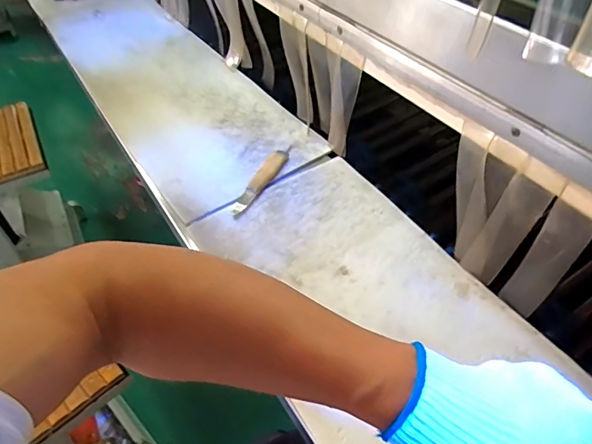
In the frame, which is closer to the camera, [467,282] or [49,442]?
[467,282]

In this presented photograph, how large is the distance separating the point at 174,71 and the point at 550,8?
2.881 feet

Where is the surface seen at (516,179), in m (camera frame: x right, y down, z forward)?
(0.241, -0.047, 0.512)

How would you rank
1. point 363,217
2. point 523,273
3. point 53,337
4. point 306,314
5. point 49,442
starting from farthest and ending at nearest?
point 49,442 > point 363,217 > point 523,273 > point 306,314 > point 53,337

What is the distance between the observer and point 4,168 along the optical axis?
1377 millimetres

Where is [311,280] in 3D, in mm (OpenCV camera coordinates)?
(22, 82, 659)

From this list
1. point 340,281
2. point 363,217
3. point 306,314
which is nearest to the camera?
point 306,314

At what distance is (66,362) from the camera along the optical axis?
267 mm

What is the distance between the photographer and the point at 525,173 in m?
0.500

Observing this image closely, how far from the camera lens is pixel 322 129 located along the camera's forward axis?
2.964 feet

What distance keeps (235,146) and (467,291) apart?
484mm

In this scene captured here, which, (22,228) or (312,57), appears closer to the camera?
(312,57)

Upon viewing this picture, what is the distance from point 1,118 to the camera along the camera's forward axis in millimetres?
1426

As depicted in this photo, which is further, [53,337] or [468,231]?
[468,231]

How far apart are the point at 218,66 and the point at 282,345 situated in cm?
94.8

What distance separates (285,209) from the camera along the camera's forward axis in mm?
762

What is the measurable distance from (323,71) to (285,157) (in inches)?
6.64

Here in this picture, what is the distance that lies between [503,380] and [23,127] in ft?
5.439

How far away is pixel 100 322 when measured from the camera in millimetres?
278

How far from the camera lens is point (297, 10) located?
0.752 meters

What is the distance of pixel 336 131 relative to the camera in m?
0.834

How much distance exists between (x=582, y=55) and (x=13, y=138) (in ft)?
4.881

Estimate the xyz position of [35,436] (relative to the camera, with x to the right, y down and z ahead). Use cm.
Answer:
(-43.1, 35.5, 77.8)
